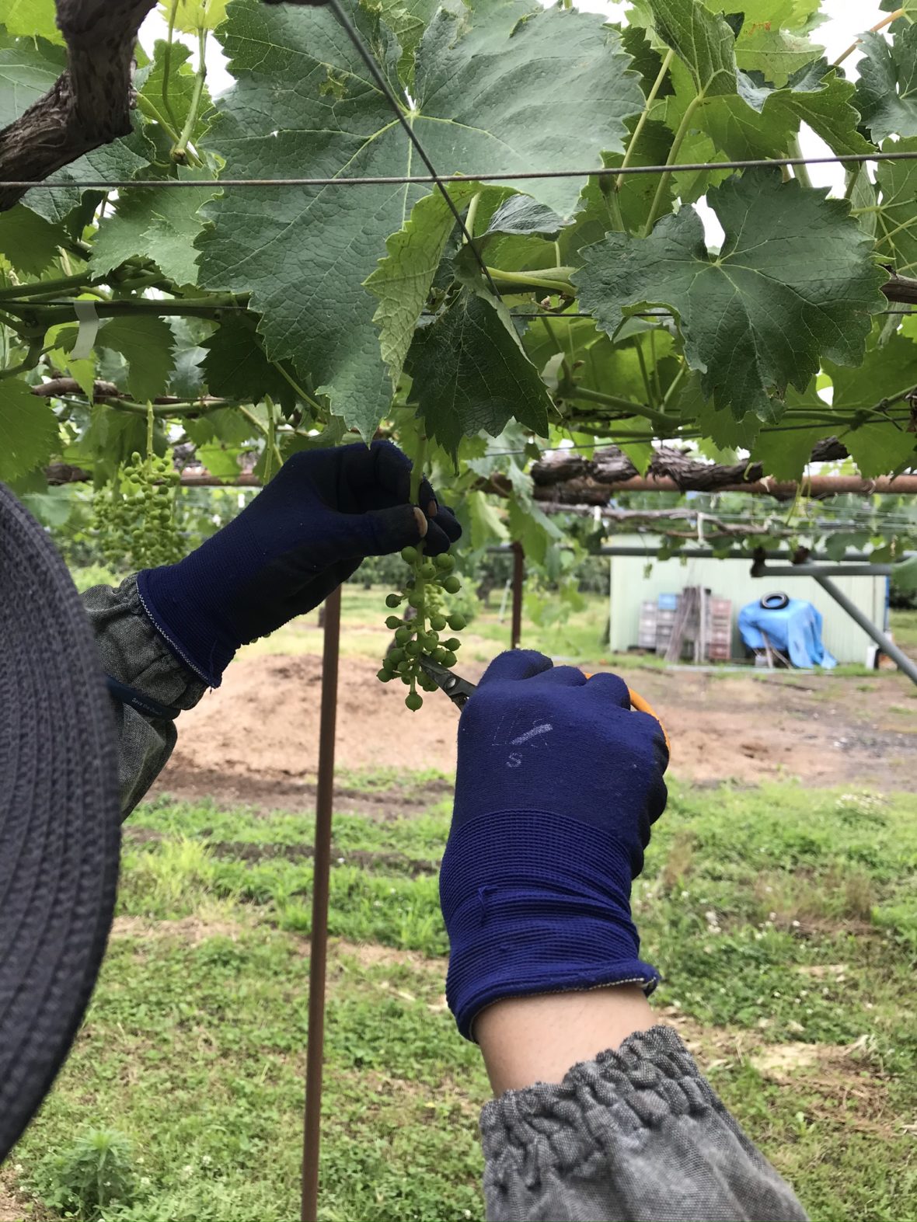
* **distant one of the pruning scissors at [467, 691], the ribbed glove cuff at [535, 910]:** the pruning scissors
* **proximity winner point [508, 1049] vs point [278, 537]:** point [508, 1049]
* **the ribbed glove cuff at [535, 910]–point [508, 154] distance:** 33.9 centimeters
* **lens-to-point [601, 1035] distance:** 67.0 centimeters
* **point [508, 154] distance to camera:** 68.3 centimeters
